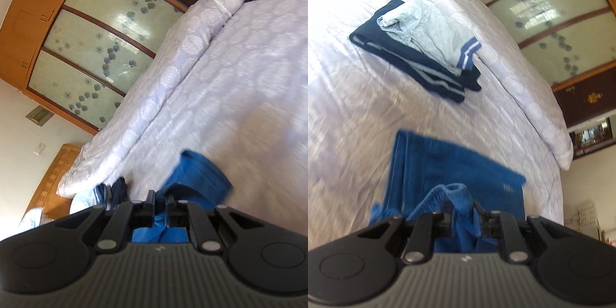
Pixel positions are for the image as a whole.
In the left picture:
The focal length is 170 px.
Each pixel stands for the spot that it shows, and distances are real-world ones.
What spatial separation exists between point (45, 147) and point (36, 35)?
1492mm

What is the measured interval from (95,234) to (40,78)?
2.65m

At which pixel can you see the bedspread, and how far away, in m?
(257, 95), 0.299 m

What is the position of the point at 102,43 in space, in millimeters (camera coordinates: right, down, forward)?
(-633, -1315, 1763)

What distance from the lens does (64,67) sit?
1889 mm

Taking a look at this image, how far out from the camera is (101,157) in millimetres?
1269

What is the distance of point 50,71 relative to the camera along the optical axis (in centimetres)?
189.3

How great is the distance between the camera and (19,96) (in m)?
1.89

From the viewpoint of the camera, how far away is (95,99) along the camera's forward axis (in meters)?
2.20

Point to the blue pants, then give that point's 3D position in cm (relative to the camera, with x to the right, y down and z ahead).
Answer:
(201,173), at (9.2, 3.8, 33.7)

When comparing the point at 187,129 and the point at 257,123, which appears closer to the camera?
the point at 257,123

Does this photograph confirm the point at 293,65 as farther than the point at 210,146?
No

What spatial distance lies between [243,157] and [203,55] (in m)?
0.61

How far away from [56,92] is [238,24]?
2336 millimetres

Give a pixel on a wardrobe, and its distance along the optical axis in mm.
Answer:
[87, 61], 1895 mm

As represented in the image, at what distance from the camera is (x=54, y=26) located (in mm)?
1540

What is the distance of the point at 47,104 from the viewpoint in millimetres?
2126

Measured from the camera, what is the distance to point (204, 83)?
54.6 cm

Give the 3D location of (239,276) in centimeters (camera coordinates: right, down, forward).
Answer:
(2.5, 3.6, 3.9)

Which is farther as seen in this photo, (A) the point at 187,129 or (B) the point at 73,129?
(B) the point at 73,129
